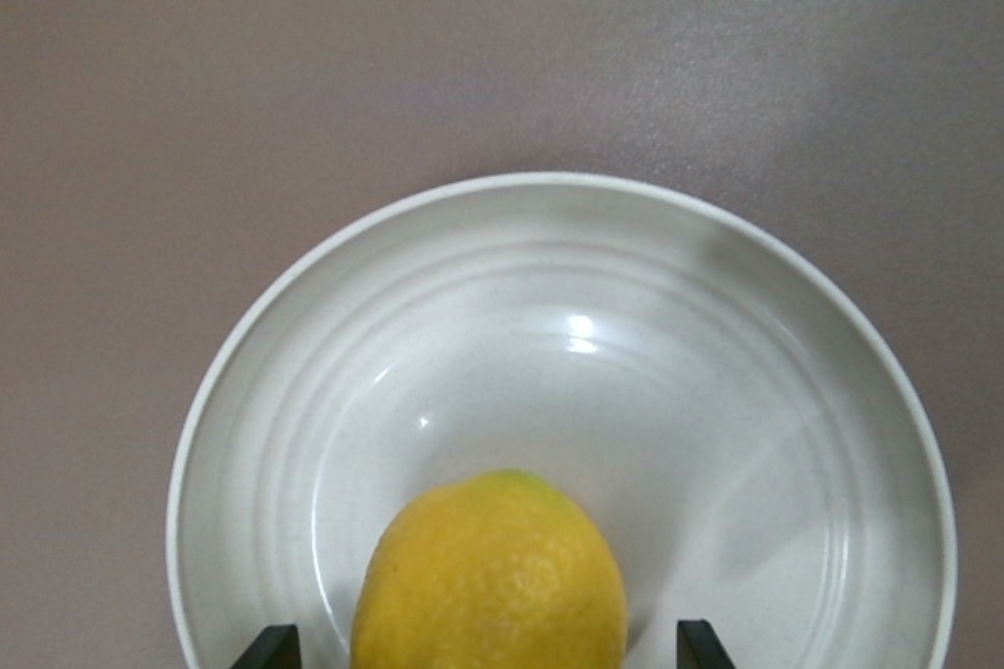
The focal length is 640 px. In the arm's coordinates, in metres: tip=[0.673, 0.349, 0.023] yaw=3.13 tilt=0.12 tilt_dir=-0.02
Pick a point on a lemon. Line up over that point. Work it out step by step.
Lemon: pixel (489, 636)
Going straight down, the gripper lands at: (490, 631)
Offset right in the image ≈ 0.006 m
Offset up in the image ≈ 0.016 m
Image right, in the arm's axes = (cos(yaw), sin(yaw)) = (cos(3.13), sin(3.13)) = (-1.000, 0.012)
Image up, in the arm's axes = (-sin(yaw), cos(yaw)) = (-0.012, -1.000)
Move = offset right × image right + offset up × image up = 0.006 × (-1.000, 0.012) + 0.016 × (-0.012, -1.000) = (-0.006, -0.016) m
Goal = tip + move = (0.673, 0.349) + (-0.006, -0.016) = (0.667, 0.333) m
Distance to move = √((-0.006)² + (-0.016)²) = 0.017 m
Lined up already (within 0.02 m)? 0.017 < 0.02, so yes
